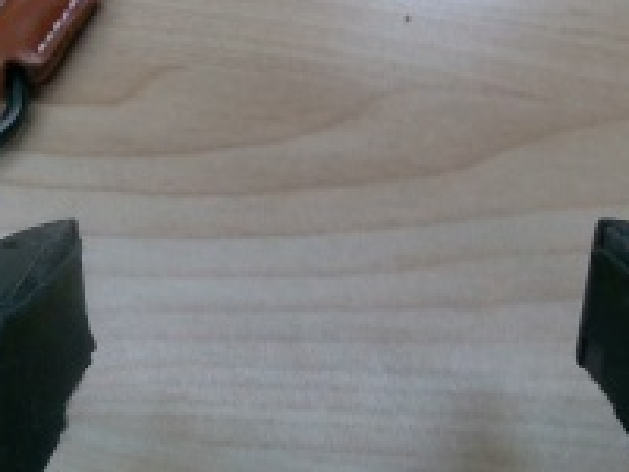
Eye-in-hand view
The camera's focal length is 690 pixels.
camera-to-point at <262, 401> distance:
5.0 inches
the point at <507, 218> camera range:
5.7 inches
the point at <548, 162> z-depth:
6.0 inches
the point at <577, 297> camera distance:
5.4 inches
the point at <193, 363> depth estimate:
5.1 inches
range to the point at <250, 199>:
5.7 inches
sensor-to-point at <529, 237> distance:
5.6 inches
